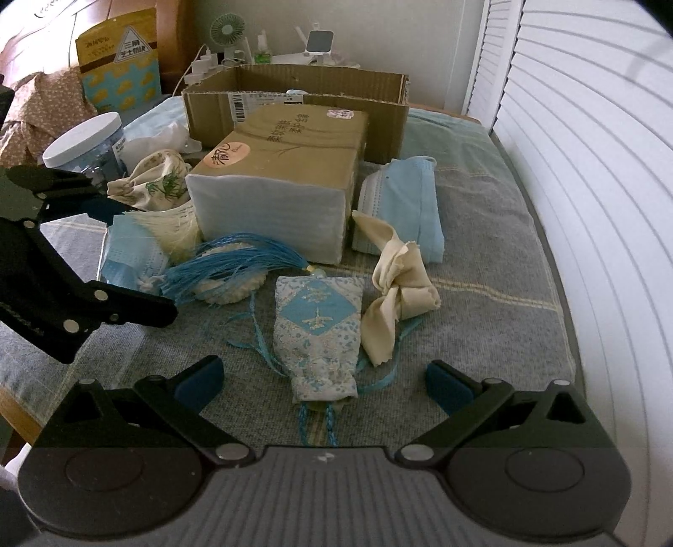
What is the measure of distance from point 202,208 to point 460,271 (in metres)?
0.169

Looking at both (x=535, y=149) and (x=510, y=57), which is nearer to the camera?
(x=535, y=149)

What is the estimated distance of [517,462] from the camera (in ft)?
0.152

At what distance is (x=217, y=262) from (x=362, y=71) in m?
0.306

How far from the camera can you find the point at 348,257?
0.659 ft

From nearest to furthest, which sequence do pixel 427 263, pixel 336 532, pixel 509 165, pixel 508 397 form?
pixel 336 532, pixel 508 397, pixel 427 263, pixel 509 165

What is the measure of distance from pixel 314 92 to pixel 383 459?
40.7 cm

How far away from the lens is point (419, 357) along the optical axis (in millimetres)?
156

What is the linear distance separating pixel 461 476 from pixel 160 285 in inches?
6.68

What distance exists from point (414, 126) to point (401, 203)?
218 millimetres

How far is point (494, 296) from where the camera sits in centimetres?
18.3

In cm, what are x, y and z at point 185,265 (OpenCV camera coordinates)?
(-8.1, -1.4, 17.0)

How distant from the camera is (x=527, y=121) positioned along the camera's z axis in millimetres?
291

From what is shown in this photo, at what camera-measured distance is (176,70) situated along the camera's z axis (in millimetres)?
698

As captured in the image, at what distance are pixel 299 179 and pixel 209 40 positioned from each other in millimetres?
1066

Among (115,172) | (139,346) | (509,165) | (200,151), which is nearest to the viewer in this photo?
(139,346)

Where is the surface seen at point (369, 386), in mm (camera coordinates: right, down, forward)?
(21, 47, 146)

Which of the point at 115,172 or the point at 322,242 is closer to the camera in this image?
the point at 322,242

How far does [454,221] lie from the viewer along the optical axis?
221 mm

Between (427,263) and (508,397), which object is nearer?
(508,397)

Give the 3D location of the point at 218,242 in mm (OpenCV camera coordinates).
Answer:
(-67, -29, 185)

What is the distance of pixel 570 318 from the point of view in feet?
0.600

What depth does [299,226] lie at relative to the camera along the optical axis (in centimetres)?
17.5
